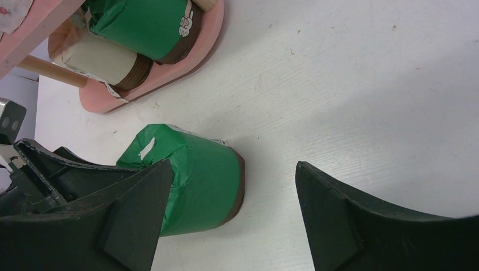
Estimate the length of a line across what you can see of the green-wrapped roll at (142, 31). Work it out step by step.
True size ≈ 14.3 cm
Edges: (91, 31), (199, 31)
Size in the image = 199 − 91 = 108 px
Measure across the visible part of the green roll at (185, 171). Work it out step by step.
True size ≈ 13.4 cm
Edges: (156, 124), (219, 225)
Size in the image = √((219 − 156)² + (225 − 124)²) = 119 px
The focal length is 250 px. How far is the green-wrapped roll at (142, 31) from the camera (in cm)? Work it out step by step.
Depth = focal length × true size ÷ size in the image = 250 × 14.3 ÷ 108 = 33.1 cm
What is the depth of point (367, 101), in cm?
25.4
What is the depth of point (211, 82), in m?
0.379
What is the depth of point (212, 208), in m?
0.259
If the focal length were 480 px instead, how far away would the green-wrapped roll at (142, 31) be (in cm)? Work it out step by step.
Depth = focal length × true size ÷ size in the image = 480 × 14.3 ÷ 108 = 63.6 cm
